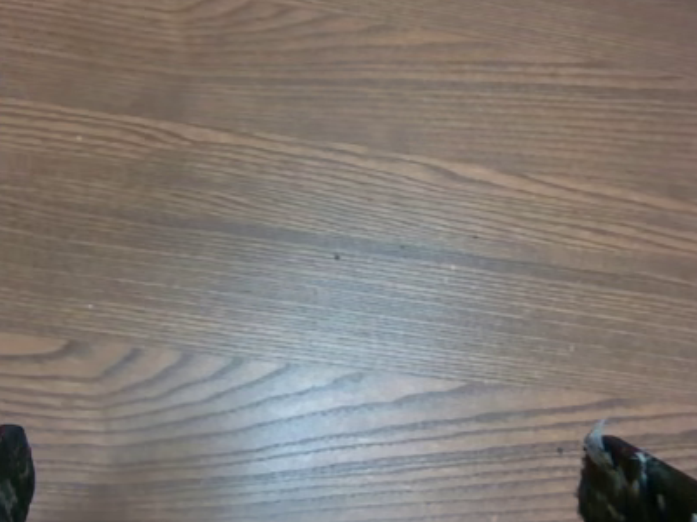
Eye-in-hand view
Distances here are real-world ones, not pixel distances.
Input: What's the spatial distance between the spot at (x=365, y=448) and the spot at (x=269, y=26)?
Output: approximately 12.6 inches
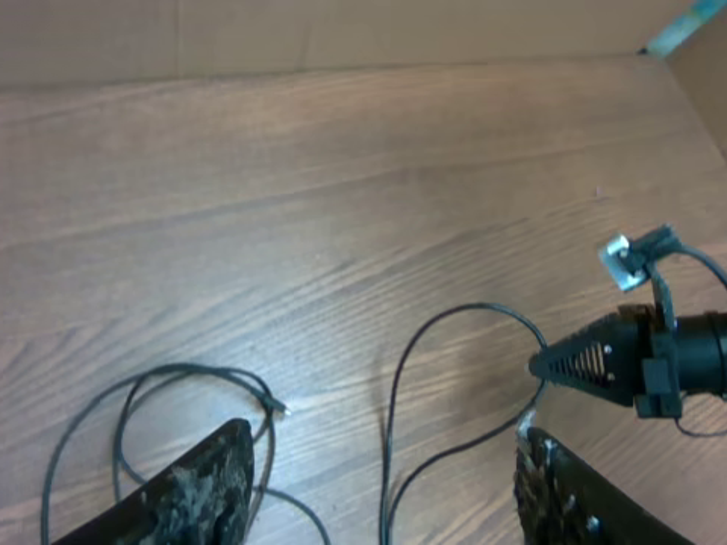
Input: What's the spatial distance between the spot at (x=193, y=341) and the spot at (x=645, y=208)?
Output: approximately 26.7 inches
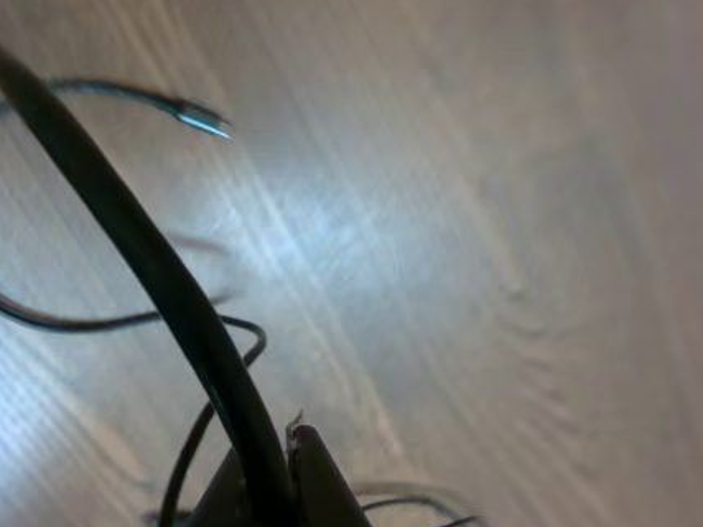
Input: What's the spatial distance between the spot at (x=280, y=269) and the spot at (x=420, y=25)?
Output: approximately 6.5 inches
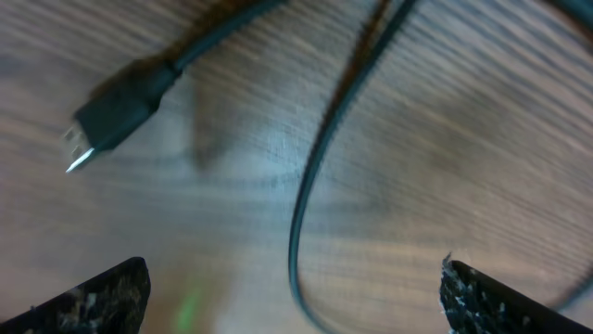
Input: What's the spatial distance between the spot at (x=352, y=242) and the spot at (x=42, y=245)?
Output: approximately 6.0 inches
